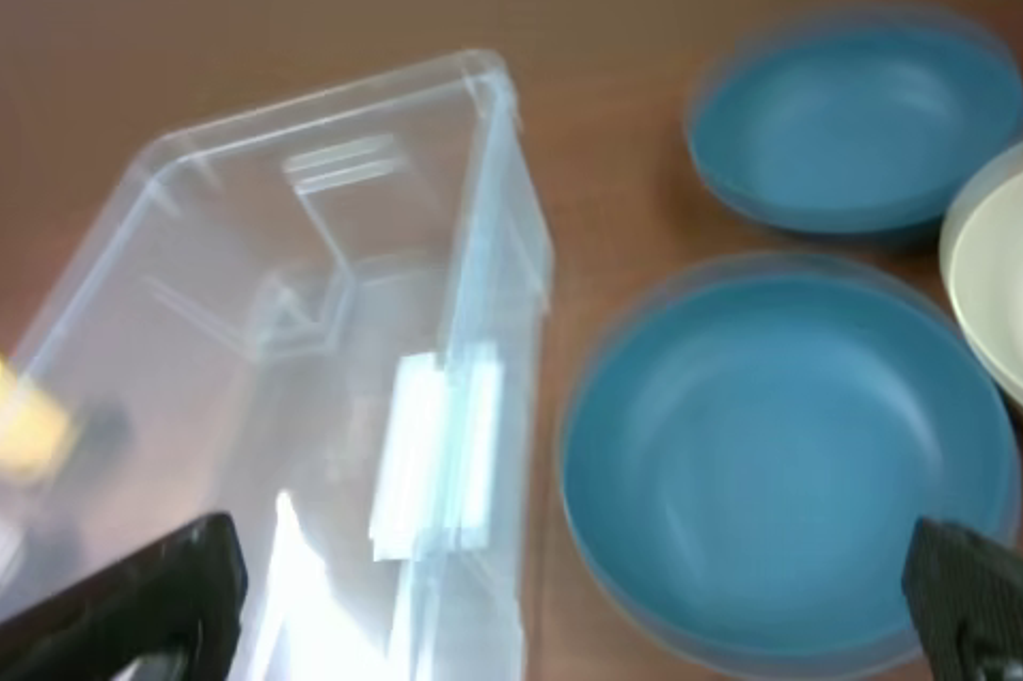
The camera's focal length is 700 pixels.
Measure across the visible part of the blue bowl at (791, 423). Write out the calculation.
True span ≈ 20.0 cm
Edge pixels: (650, 630), (925, 301)
Span in pixels = sqrt((925 - 650)^2 + (630 - 301)^2) = 429 px
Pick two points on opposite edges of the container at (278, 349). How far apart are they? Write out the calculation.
True span ≈ 28.8 cm
Edge pixels: (22, 342), (531, 376)
Span in pixels = sqrt((531 - 22)^2 + (376 - 342)^2) = 510 px
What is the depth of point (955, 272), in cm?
34.2
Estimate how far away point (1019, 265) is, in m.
0.369
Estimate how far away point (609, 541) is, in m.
0.328
